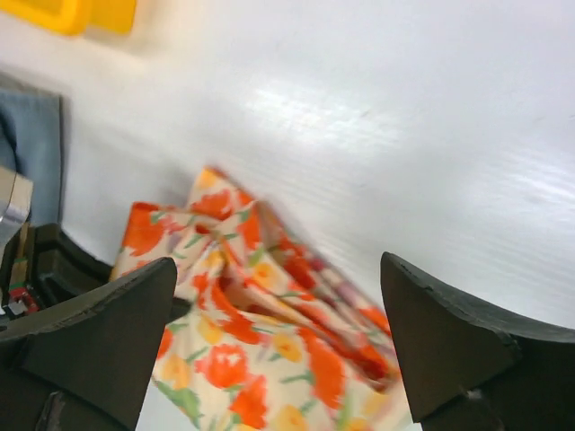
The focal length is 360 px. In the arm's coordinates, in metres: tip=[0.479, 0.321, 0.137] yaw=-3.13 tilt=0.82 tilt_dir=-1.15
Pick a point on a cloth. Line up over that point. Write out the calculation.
Cloth: pixel (280, 347)
Where the gripper would land: (340, 226)
Gap right in the image ~ -0.039 m
Gap up in the image ~ -0.087 m
Image right, in the arm's axes = (cos(yaw), sin(yaw)) = (cos(-3.13), sin(-3.13)) = (-1.000, -0.012)
Image up, in the arm's axes = (-sin(yaw), cos(yaw)) = (0.012, -1.000)
Move = gap right * image right + gap up * image up = -0.039 * (-1.000, -0.012) + (-0.087) * (0.012, -1.000) = (0.038, 0.087) m
New position = tip + move = (0.479, 0.321) + (0.038, 0.087) = (0.517, 0.408) m
Distance to move = sqrt(0.038**2 + 0.087**2) = 0.095 m
Lined up already (within 0.02 m)? 0.095 >= 0.02, so no
